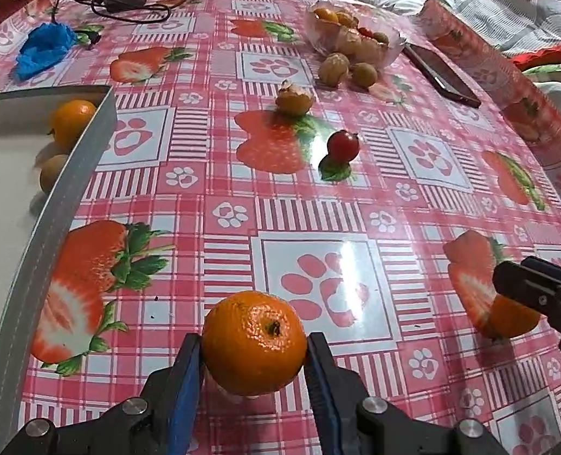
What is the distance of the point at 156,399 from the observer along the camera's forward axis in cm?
7.1

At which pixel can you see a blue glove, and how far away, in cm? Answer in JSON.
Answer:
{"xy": [42, 47], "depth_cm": 27.4}

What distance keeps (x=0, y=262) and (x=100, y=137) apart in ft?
0.329

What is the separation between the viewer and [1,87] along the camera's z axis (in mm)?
239

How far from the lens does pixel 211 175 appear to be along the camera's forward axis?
0.202 meters

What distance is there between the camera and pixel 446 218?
224 mm

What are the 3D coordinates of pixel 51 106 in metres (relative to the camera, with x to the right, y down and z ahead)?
(-0.164, -0.095, 0.191)

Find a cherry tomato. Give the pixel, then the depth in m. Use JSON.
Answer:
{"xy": [343, 145], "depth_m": 0.223}

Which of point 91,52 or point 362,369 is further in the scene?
point 91,52

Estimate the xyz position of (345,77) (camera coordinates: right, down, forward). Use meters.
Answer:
(0.065, -0.147, 0.299)

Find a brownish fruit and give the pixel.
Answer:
[53, 172]

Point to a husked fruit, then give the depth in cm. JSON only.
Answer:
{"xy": [294, 99], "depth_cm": 24.4}

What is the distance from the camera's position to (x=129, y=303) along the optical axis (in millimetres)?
144

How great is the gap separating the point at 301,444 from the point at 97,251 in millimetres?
139

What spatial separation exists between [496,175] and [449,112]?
102 mm

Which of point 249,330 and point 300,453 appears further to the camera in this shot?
point 300,453

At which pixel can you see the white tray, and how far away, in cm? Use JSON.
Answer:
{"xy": [45, 242], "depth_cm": 12.9}

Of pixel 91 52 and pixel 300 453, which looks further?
pixel 91 52

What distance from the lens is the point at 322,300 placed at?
0.166 m

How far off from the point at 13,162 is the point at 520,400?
377 mm

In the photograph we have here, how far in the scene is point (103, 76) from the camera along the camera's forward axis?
260 mm

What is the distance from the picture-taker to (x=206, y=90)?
0.262 metres
